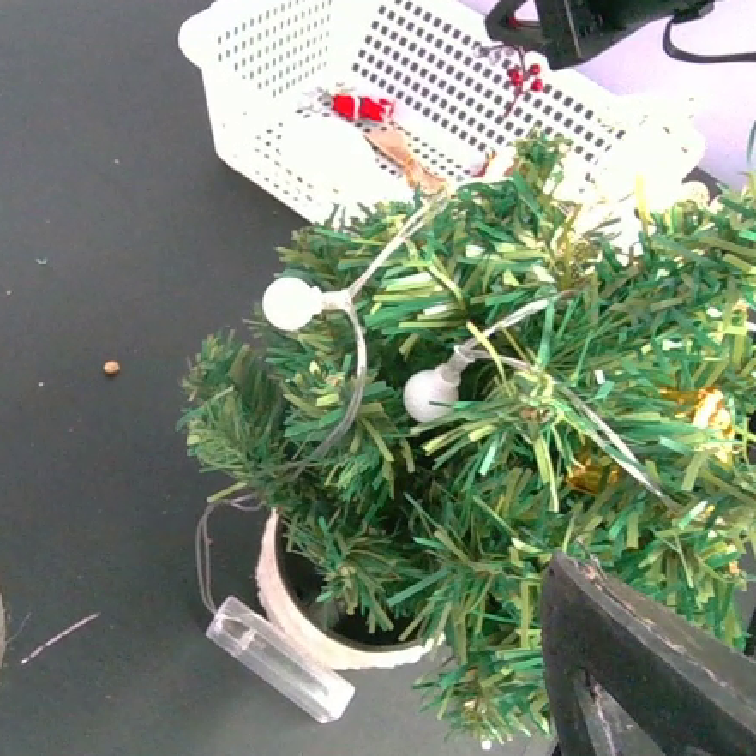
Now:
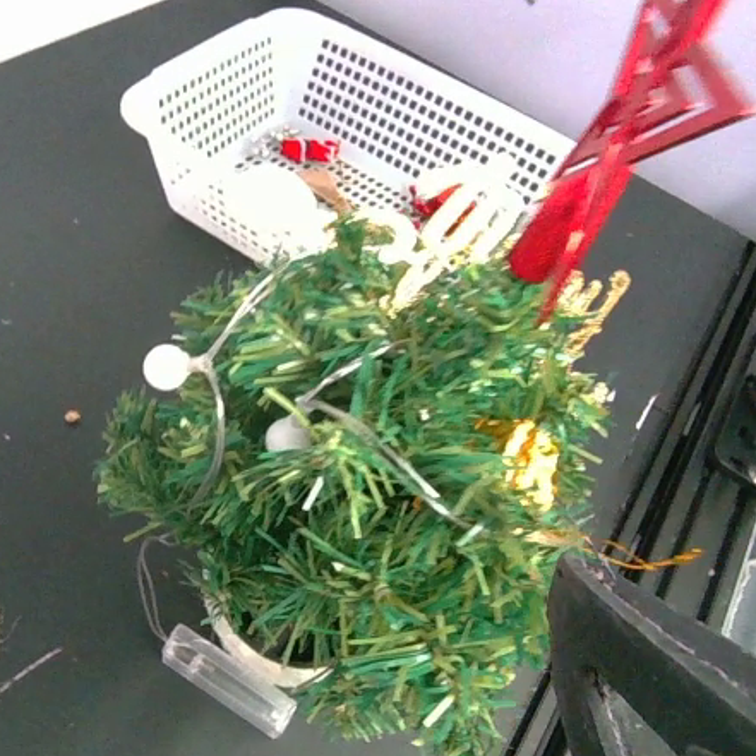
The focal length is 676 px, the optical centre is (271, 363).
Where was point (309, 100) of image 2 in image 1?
[365, 55]
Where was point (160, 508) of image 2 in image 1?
[251, 466]
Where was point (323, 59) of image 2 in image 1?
[384, 11]
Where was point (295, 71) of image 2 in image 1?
[352, 23]
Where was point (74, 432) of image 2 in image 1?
[113, 385]
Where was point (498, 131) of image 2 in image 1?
[566, 101]
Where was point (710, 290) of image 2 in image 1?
out of view
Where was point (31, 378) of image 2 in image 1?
[67, 323]
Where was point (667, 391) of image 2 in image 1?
hidden
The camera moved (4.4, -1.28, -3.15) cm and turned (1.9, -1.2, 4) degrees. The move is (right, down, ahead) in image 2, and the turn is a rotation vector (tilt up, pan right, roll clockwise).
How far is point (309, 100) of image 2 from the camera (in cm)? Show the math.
In image 1: (365, 55)
Lens distortion: small
Corrected for the turn = (365, 55) rotated by (-1.9, 1.2, -4) degrees = (357, 75)
Parallax in x = 357 - 309 = 48 px
Pixels from centre = 357 - 271 = 86 px
Depth = (focal length × move right - pixels from centre × move ahead) / parallax = (676 × 4.4 - 86 × (-3.15)) / 48 = (2974.4 - (-270.9)) / 48 = 3245.3 / 48 = 67.6 cm
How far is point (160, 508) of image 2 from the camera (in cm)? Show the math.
In image 1: (251, 466)
Lens distortion: small
Corrected for the turn = (251, 466) rotated by (-1.9, 1.2, -4) degrees = (273, 490)
Parallax in x = 273 - 160 = 113 px
Pixels from centre = 273 - 271 = 2 px
Depth = (focal length × move right - pixels from centre × move ahead) / parallax = (676 × 4.4 - 2 × (-3.15)) / 113 = (2974.4 - (-6.3)) / 113 = 2980.7 / 113 = 26.4 cm
